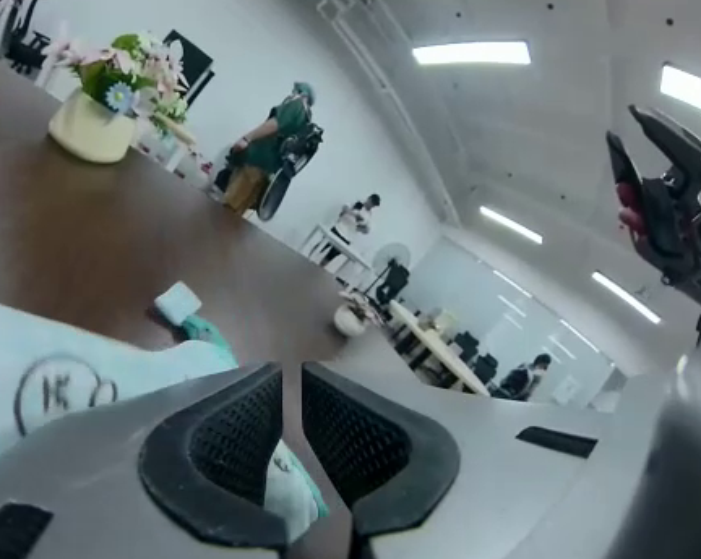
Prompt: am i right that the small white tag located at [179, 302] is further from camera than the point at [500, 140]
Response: No.

